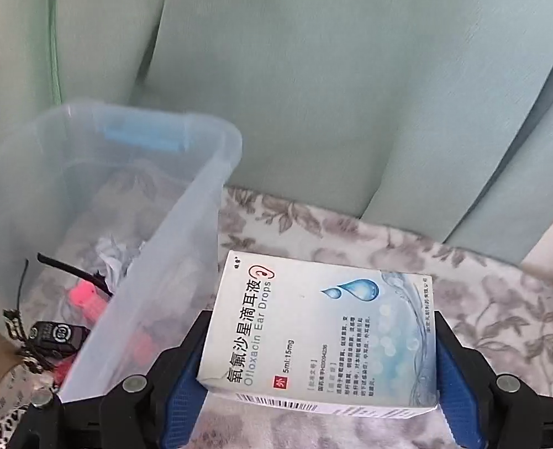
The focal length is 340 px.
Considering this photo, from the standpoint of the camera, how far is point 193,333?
100 mm

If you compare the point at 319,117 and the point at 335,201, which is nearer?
the point at 319,117

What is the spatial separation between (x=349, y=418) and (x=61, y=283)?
29.8 centimetres

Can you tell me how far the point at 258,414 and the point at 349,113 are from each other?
28.2cm

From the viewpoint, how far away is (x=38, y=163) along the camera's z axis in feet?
0.883

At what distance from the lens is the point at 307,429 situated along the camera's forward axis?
224 millimetres

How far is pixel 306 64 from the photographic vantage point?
0.285 metres

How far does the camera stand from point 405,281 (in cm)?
10.5

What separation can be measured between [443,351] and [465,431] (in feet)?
0.089

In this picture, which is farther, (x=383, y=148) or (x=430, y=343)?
(x=383, y=148)

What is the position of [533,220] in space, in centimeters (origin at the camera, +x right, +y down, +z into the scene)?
(31.9, -0.6, 33.7)

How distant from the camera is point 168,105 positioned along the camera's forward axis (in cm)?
35.2

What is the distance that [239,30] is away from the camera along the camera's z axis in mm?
266

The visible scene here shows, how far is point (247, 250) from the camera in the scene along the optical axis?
35.0 cm

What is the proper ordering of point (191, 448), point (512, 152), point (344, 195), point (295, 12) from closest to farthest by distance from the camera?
point (191, 448) < point (295, 12) < point (512, 152) < point (344, 195)

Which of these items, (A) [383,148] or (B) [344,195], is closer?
(A) [383,148]

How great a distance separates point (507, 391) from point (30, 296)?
38.1 cm

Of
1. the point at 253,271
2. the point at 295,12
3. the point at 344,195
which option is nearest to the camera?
the point at 253,271

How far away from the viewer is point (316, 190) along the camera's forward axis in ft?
1.321

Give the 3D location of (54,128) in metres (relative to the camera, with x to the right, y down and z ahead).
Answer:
(-0.215, -0.090, 0.266)

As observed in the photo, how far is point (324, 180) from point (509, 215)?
23.7 cm

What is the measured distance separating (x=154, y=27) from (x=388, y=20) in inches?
8.76

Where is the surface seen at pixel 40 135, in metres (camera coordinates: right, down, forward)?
(-0.226, -0.083, 0.257)
